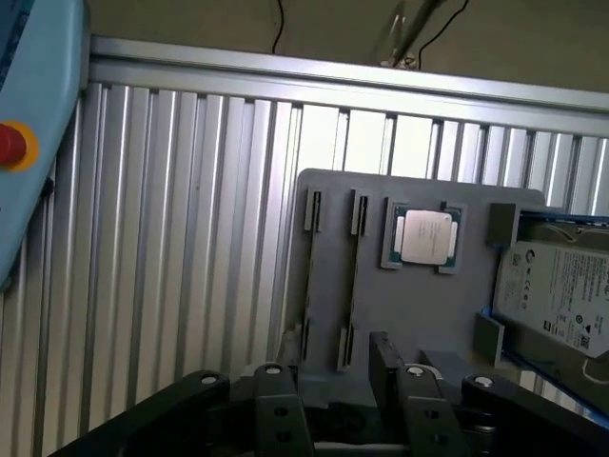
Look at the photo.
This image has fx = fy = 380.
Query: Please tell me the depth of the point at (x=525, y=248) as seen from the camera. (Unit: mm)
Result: It's roughly 272 millimetres from the lens.
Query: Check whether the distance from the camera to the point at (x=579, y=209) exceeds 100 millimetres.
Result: Yes
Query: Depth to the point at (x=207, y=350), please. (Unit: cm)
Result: Around 32.4 centimetres.
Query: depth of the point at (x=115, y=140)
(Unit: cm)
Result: Around 31.3 centimetres.
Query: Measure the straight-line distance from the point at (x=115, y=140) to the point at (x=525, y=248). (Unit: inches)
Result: Somewhere around 13.2 inches.
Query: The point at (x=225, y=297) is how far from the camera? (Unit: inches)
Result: Depth: 12.7 inches.
